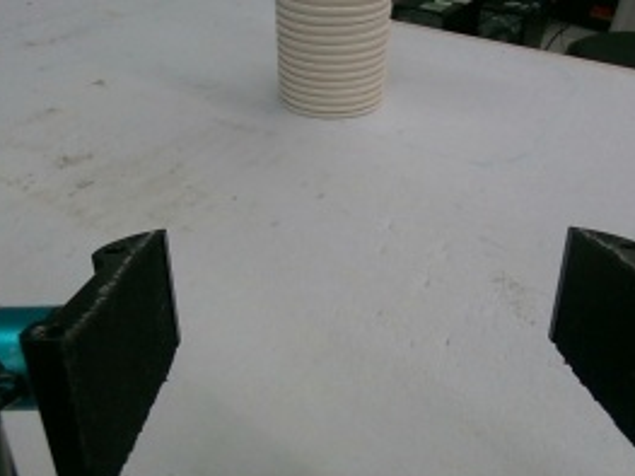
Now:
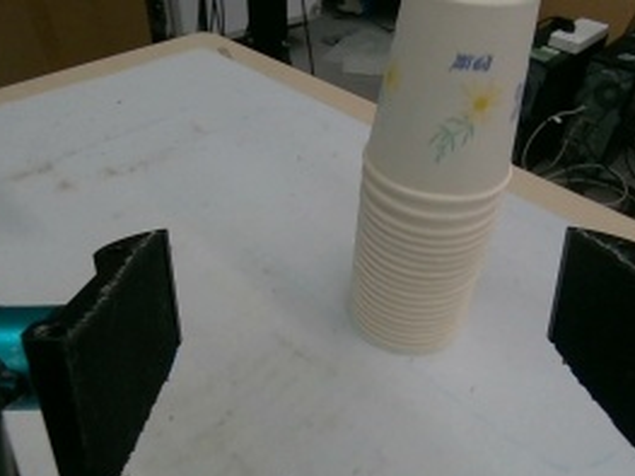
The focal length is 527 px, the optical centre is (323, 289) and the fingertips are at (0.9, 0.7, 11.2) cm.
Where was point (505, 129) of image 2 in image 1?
out of view
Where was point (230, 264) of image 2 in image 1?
[162, 86]
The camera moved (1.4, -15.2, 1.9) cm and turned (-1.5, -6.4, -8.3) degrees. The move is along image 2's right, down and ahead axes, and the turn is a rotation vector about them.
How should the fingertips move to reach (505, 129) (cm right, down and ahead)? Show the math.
Same point in image 1: out of view, so can't triangulate
Estimated depth ≈ 22.1 cm
Right of the camera = (x - centre x) * depth / focal length = (505 - 323) * 22.1 / 527 = 7.6 cm
Down from the camera = (y - centre y) * depth / focal length = (129 - 289) * 22.1 / 527 = -6.7 cm
Offset = (right, down, depth) - fingertips = (7.6, -6.7, 22.1) - (0.9, 0.7, 11.2) = (6.7, -7.4, 10.9) cm
If I closed now, would that point be between the fingertips? no
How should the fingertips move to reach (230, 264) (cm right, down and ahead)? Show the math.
Same point in image 1: (162, 86)
Lens distortion: small
With the camera's turn undone = (162, 86) rotated by (1.5, 6.4, 8.3) degrees = (254, 58)
Disparity in y = 58 - 264 = -206 px
Pixels from centre = 58 - 289 = -231 px
Depth = (focal length * move down - pixels from centre * move ahead) / disparity = (527 * (-15.2) - (-231) * 1.9) / (-206) = (-8010.4 - (-438.9)) / (-206) = -7571.5 / (-206) = 36.8 cm
Right of the camera = (x - centre x) * depth / focal length = (230 - 323) * 36.8 / 527 = -6.5 cm
Down from the camera = (y - centre y) * depth / focal length = (264 - 289) * 36.8 / 527 = -1.7 cm
Offset = (right, down, depth) - fingertips = (-6.5, -1.7, 36.8) - (0.9, 0.7, 11.2) = (-7.4, -2.4, 25.6) cm
If I closed now, would that point be between the fingertips? no
